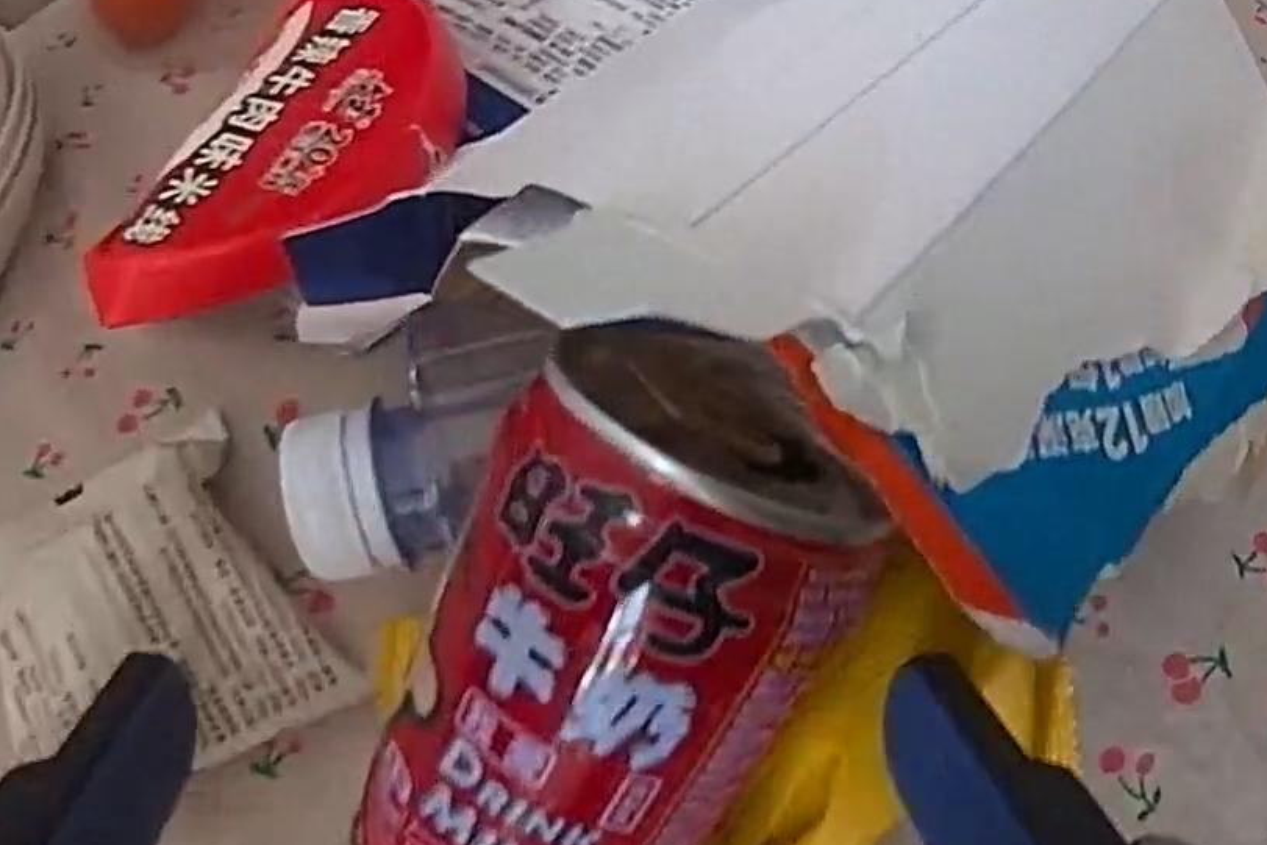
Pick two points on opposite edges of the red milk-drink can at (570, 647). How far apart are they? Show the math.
Physical size ≈ 4.3 cm
Endpoints: (439, 597), (778, 726)
Apparent size = √((778 − 439)² + (726 − 597)²) = 363 px
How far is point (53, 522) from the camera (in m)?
0.205
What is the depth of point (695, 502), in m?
0.094
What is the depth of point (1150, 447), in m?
0.106
